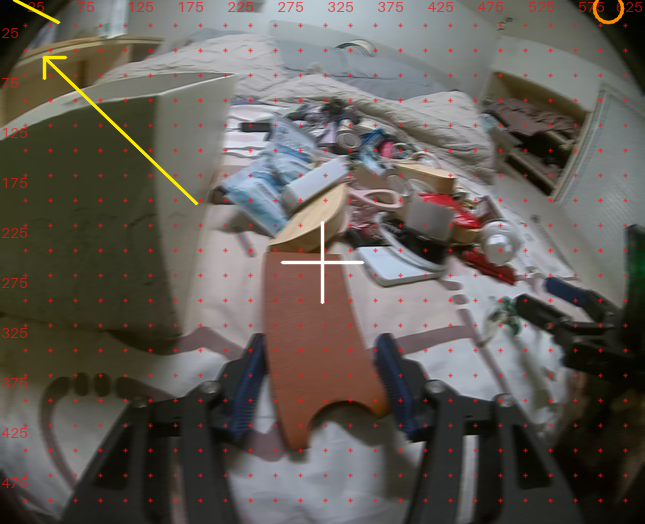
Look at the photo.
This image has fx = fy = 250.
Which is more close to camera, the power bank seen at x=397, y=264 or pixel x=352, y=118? the power bank seen at x=397, y=264
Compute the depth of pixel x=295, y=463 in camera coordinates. 8.4 cm
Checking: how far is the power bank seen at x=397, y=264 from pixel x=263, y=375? 12.7 cm
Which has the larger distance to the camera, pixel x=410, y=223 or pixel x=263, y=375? pixel x=410, y=223
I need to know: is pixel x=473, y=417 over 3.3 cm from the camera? yes
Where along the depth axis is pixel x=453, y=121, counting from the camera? 51.4 cm
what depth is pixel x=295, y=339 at 11.2 cm
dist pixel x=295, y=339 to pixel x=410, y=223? 14.8 cm
